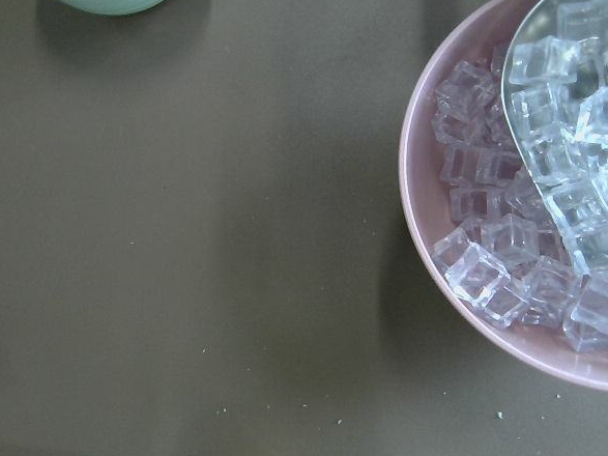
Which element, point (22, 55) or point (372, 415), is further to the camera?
point (22, 55)

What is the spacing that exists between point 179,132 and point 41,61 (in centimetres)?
12.4

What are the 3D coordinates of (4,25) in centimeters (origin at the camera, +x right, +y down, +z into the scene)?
(-23.1, -15.6, 36.8)

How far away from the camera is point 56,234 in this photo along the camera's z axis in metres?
0.339

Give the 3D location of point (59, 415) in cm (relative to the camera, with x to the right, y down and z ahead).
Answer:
(-16.2, 12.4, 32.1)

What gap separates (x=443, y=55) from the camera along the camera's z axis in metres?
0.235

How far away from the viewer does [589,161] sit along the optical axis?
0.747 feet

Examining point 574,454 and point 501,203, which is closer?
point 501,203

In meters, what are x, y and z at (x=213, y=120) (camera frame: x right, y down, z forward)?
(-0.064, -0.077, 0.342)

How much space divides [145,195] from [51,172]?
0.073 metres

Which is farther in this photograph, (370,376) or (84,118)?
(84,118)

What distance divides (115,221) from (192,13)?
16.3 centimetres

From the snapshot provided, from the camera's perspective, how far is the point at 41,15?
367mm

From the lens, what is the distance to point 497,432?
0.968 feet

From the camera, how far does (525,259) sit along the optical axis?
0.831ft

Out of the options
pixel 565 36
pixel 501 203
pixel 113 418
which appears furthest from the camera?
pixel 113 418

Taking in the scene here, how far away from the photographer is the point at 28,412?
323 millimetres

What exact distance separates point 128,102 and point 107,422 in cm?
22.1

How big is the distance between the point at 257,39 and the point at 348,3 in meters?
0.072

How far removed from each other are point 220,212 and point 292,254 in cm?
5.8

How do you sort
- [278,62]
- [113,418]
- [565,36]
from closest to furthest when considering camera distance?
[565,36] → [113,418] → [278,62]

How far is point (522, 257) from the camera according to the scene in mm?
254

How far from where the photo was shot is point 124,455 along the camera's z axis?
12.34 inches
